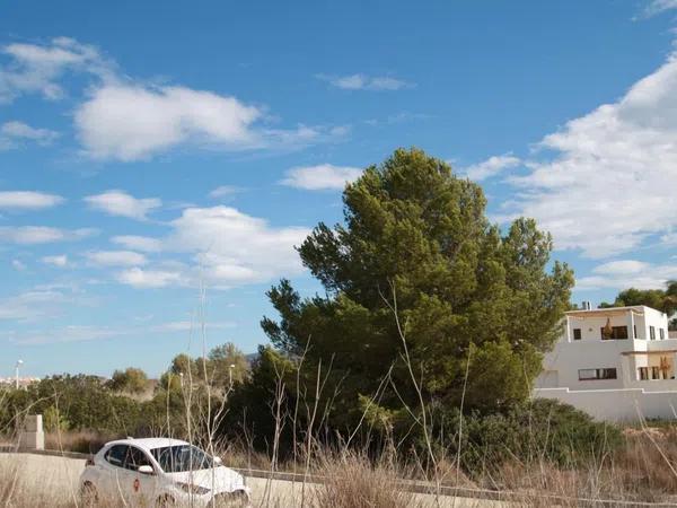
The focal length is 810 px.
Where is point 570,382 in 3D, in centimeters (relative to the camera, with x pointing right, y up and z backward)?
(1245, -688, -4372)

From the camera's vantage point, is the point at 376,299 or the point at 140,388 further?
the point at 140,388

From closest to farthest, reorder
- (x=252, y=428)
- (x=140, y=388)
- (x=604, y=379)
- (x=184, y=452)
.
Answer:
(x=184, y=452) < (x=252, y=428) < (x=604, y=379) < (x=140, y=388)

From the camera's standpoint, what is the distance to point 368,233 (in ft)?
81.4

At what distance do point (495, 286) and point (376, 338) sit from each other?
12.3ft

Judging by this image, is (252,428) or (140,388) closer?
(252,428)

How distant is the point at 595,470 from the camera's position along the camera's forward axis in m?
6.18

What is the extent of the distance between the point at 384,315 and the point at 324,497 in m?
16.7

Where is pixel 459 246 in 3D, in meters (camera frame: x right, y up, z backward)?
(3.70, 0.22, -24.83)

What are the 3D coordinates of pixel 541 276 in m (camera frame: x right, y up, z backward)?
(6.56, -0.71, -26.38)

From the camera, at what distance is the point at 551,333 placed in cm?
2527

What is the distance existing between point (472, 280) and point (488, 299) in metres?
0.94

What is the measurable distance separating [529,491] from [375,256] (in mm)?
18353

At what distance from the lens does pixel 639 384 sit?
129 feet

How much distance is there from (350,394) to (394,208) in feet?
19.3

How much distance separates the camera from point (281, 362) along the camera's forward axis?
74.8 ft

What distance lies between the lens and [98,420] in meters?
32.5

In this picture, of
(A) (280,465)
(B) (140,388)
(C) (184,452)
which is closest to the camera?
(C) (184,452)

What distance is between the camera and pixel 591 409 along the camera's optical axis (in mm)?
32469

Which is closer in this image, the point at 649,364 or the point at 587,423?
the point at 587,423

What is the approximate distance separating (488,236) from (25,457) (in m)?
19.3

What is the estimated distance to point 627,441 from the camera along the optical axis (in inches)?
658

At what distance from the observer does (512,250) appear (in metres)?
26.2
